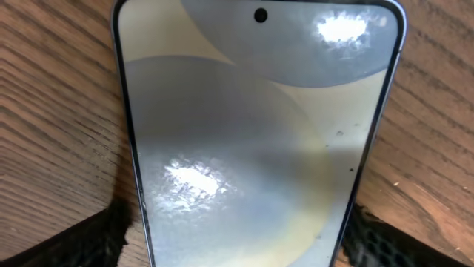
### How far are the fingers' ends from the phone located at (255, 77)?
The gap is 57mm.

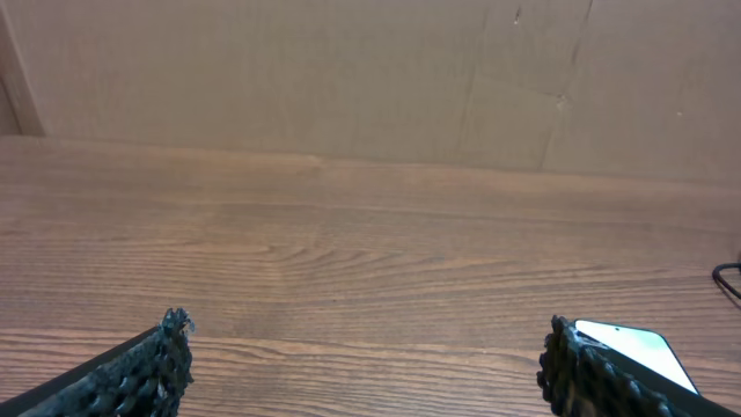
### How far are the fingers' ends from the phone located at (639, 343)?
The gap is 321mm.

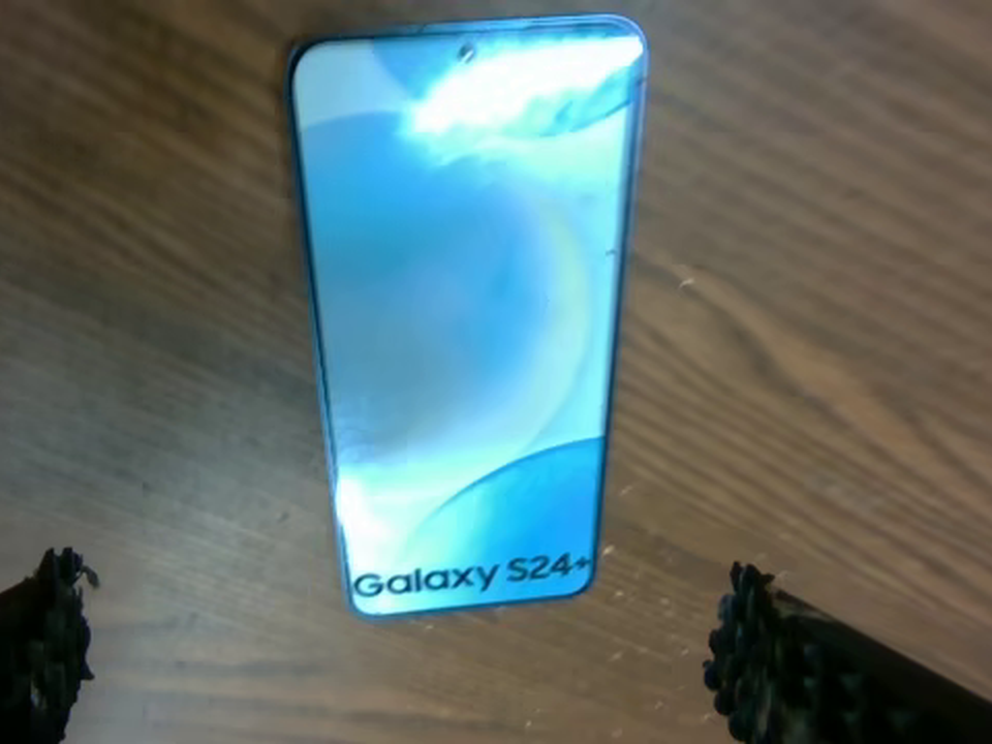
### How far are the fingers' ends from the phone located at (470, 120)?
The gap is 100mm.

